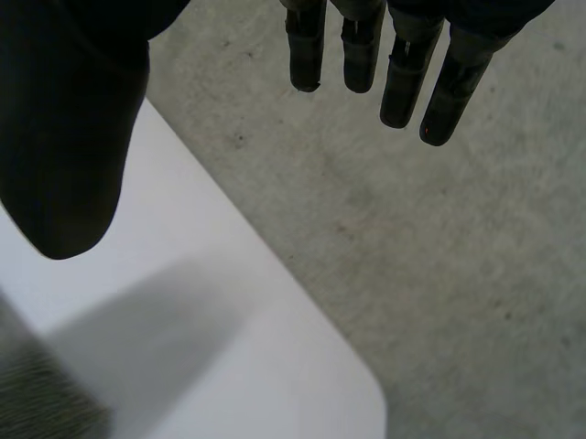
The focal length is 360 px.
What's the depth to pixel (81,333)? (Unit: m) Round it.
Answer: ~0.24 m
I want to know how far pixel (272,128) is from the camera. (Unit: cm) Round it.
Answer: ~52 cm
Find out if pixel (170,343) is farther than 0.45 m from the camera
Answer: no
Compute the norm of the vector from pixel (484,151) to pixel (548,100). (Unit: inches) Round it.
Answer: ~3 in
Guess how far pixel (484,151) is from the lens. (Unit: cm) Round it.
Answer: ~45 cm
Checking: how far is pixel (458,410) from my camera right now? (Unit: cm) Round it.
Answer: ~53 cm
